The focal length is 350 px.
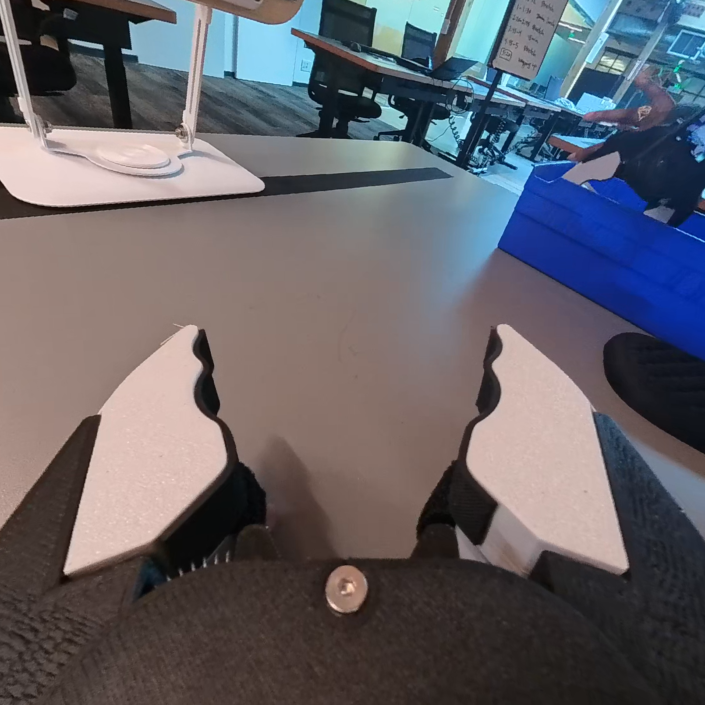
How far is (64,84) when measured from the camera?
1394mm

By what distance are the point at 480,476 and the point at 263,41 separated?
572.9 centimetres

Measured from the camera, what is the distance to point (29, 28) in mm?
1046

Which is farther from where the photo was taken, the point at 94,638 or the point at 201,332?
the point at 201,332

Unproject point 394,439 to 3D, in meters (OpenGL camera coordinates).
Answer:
(0.024, -0.049, -0.202)

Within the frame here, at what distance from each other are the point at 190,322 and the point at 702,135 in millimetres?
463

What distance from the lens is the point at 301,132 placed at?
3.33 metres

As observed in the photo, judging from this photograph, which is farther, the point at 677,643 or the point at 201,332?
the point at 201,332

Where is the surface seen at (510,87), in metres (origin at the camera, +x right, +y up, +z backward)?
(2.126, 3.570, -4.688)

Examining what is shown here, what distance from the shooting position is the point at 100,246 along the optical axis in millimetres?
253

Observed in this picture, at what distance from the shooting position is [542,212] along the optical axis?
41.5cm

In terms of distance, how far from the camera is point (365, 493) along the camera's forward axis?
0.17m

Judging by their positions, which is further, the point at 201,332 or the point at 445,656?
the point at 201,332

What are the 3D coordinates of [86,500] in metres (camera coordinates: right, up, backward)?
(-0.049, -0.027, -0.065)

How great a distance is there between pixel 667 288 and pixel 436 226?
0.848 ft

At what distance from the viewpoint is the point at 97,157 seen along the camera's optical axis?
332 mm

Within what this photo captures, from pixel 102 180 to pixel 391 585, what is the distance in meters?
0.40

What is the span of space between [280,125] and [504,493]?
4009mm

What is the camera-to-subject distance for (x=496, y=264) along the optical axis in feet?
1.41

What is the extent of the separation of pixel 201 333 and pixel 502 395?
0.301ft

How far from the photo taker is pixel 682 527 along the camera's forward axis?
0.201 ft
